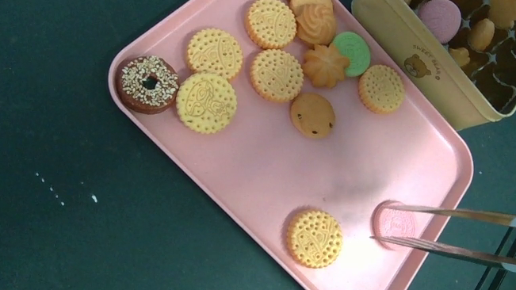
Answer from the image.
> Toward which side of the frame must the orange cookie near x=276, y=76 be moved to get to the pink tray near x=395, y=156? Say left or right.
right
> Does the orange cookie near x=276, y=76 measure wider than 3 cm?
yes
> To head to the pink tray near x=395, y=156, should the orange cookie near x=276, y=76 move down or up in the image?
down
